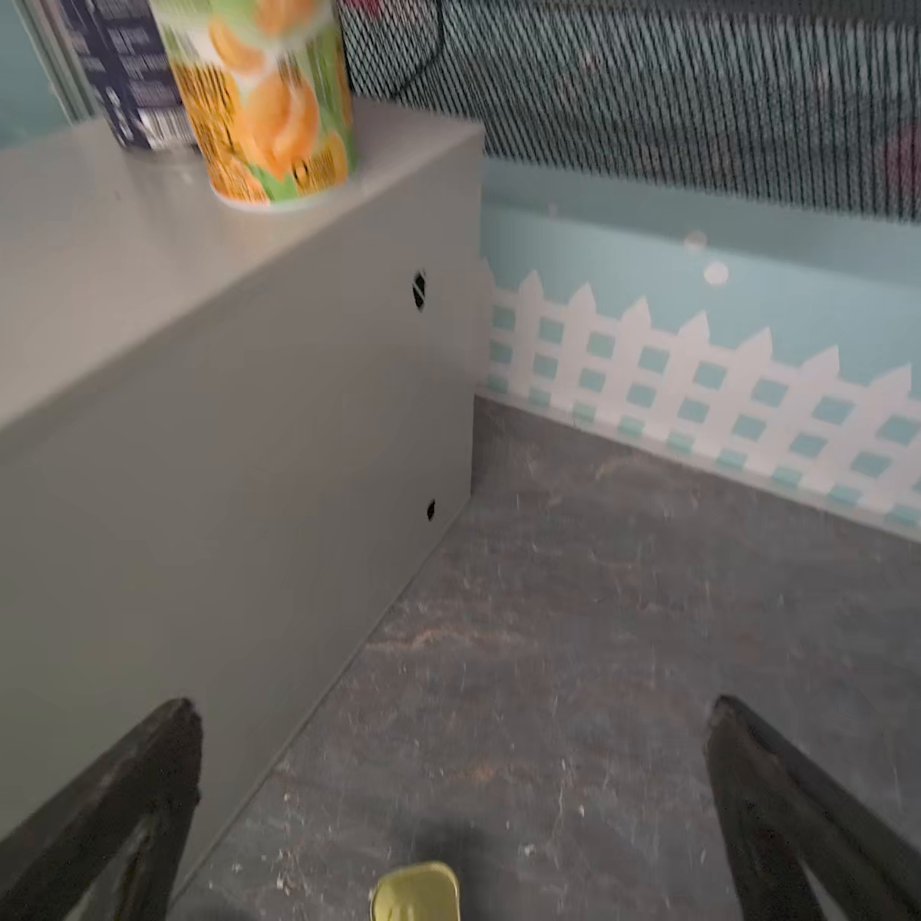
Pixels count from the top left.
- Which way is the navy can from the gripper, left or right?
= left
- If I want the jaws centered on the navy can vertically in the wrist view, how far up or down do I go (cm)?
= up 11
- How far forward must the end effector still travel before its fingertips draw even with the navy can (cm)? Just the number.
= 24
